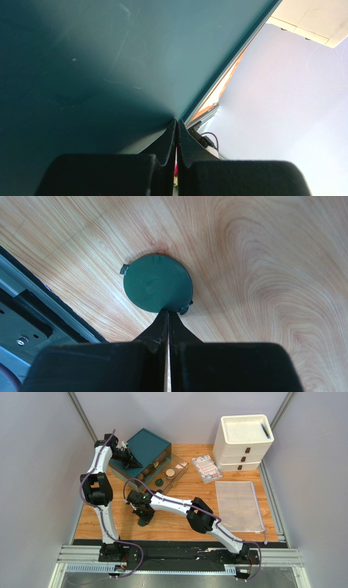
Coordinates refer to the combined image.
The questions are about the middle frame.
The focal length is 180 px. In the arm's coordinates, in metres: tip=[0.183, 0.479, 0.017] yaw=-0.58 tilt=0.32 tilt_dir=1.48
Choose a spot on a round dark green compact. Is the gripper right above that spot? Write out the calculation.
Round dark green compact: at (157, 282)
Where the gripper would land: (171, 312)
Gap right in the picture ≈ -0.008 m
Gap up in the picture ≈ 0.033 m
Picture right, in the arm's axes = (cos(yaw), sin(yaw)) = (cos(-0.58), sin(-0.58)) = (0.836, -0.548)
Picture up, in the arm's axes = (-sin(yaw), cos(yaw)) = (0.548, 0.836)
Move = gap right · picture right + gap up · picture up = -0.008 · (0.836, -0.548) + 0.033 · (0.548, 0.836) = (0.011, 0.032) m
Goal = tip + move = (0.183, 0.479) + (0.011, 0.032) = (0.194, 0.511) m
Distance to move = √(0.011² + 0.032²) = 0.034 m
Lined up (within 0.02 m)? 0.034 ≥ 0.02, so no
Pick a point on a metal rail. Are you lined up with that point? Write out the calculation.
Metal rail: at (24, 318)
Where the gripper would land: (171, 312)
Gap right in the picture ≈ -0.153 m
Gap up in the picture ≈ -0.022 m
Picture right, in the arm's axes = (cos(yaw), sin(yaw)) = (cos(-0.58), sin(-0.58)) = (0.836, -0.548)
Picture up, in the arm's axes = (-sin(yaw), cos(yaw)) = (0.548, 0.836)
Move = gap right · picture right + gap up · picture up = -0.153 · (0.836, -0.548) + (-0.022) · (0.548, 0.836) = (-0.140, 0.065) m
Goal = tip + move = (0.183, 0.479) + (-0.140, 0.065) = (0.043, 0.544) m
Distance to move = √((-0.140)² + 0.065²) = 0.154 m
Lined up (within 0.02 m)? 0.154 ≥ 0.02, so no
